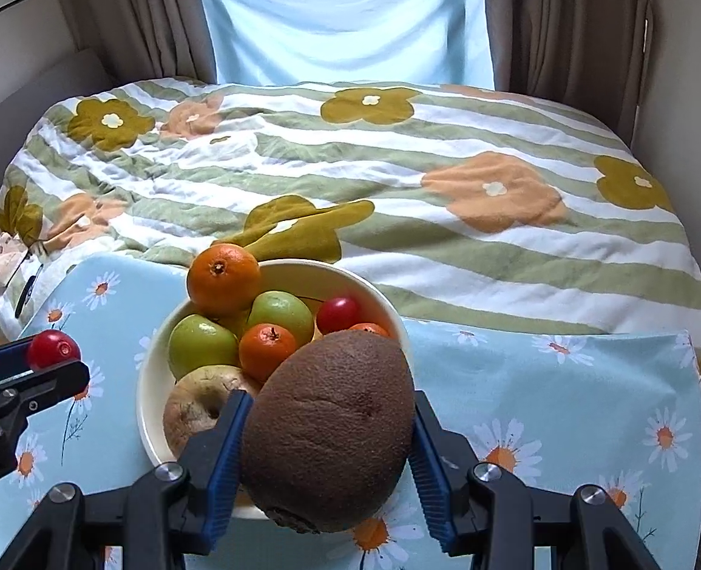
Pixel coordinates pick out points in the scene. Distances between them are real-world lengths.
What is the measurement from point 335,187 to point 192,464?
705 mm

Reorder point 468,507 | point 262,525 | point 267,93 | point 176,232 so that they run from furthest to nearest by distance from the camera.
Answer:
point 267,93 > point 176,232 > point 262,525 > point 468,507

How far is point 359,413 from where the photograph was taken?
0.307 feet

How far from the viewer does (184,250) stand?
2.211 feet

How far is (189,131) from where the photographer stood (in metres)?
1.027

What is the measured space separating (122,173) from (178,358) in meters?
0.945

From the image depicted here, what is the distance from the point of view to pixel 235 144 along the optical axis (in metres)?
0.895

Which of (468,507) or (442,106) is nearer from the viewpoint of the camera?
(468,507)

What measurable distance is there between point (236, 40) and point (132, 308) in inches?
56.51

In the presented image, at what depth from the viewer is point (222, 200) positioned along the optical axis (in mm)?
764

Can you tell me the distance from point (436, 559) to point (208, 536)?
0.619ft

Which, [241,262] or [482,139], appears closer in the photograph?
[241,262]

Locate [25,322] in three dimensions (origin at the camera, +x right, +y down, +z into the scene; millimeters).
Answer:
(-735, 73, 603)

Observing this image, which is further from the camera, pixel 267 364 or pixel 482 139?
pixel 482 139

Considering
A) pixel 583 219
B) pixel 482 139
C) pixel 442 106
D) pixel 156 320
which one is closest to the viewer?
pixel 156 320

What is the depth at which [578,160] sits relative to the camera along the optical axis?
0.751 m

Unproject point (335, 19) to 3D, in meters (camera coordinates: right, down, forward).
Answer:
(-0.038, -1.018, 1.158)

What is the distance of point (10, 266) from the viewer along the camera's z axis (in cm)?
68.9

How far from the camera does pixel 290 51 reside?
1287 mm

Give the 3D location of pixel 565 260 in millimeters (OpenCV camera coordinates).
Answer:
(362, -46, 552)

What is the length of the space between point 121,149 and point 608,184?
1.344 metres

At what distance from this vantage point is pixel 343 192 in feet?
2.377

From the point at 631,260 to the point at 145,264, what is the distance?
2.420 feet
